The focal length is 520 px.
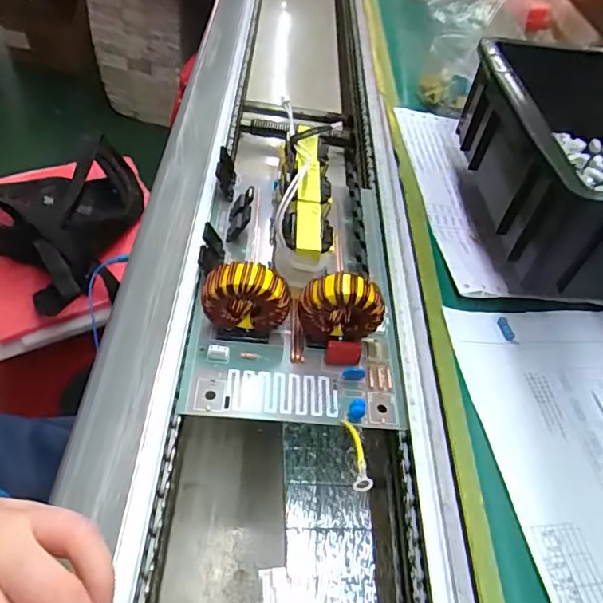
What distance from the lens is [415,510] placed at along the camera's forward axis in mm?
276

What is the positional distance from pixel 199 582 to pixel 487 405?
0.697ft

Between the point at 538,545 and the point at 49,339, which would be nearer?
the point at 538,545

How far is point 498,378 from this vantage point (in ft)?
1.046

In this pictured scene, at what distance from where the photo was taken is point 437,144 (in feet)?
1.572

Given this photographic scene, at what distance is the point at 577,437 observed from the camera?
307 mm

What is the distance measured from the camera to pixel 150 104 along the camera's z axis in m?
1.706

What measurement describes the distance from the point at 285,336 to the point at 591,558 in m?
0.204

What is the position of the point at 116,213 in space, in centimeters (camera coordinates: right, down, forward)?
(-24.5, -11.6, 68.1)

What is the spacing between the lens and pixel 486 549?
0.246m

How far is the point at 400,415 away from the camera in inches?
12.07

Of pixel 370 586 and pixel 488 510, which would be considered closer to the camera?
pixel 488 510

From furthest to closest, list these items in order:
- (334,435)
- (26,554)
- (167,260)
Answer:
(334,435) → (167,260) → (26,554)

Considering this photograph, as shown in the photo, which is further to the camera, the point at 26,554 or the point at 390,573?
the point at 390,573

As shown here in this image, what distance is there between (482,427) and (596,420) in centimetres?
8.2

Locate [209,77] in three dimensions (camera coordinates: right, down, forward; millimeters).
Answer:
(-95, -230, 529)

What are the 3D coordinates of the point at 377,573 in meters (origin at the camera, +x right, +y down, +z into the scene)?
(0.051, 0.180, 0.342)

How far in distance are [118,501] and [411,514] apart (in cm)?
15.0

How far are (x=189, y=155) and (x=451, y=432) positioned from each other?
294mm

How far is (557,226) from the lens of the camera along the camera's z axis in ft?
1.055

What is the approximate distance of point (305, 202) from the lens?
34.1 cm

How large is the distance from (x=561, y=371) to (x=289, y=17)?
112.3cm

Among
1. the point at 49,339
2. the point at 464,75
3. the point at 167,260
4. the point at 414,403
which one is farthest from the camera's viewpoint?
the point at 49,339
